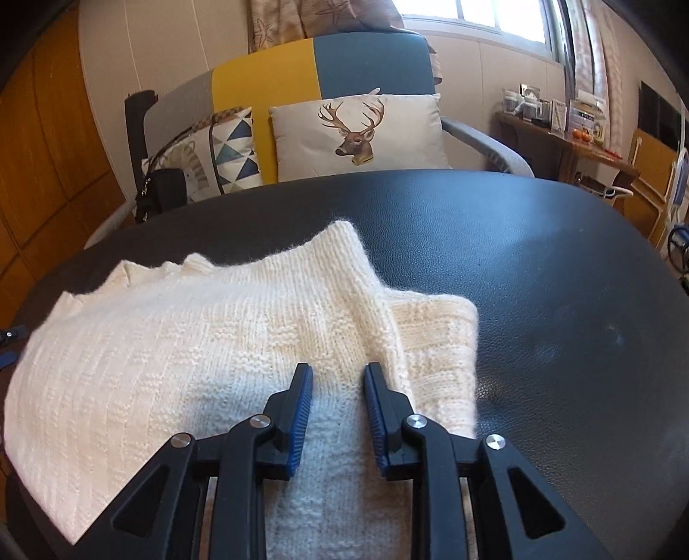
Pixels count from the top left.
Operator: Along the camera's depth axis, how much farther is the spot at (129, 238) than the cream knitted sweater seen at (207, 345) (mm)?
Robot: Estimated 251 millimeters.
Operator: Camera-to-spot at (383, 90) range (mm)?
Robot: It's roughly 643 millimeters from the lens.
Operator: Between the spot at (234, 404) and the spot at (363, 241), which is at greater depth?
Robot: The spot at (363, 241) is farther.
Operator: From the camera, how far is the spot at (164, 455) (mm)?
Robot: Roughly 55 millimeters from the viewpoint.
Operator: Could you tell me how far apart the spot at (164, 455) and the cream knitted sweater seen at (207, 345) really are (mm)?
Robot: I'd say 77 millimeters.
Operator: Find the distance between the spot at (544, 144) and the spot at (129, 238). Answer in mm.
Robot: Looks like 1350 millimeters.
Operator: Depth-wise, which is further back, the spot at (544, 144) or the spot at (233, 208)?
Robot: The spot at (544, 144) is further away.
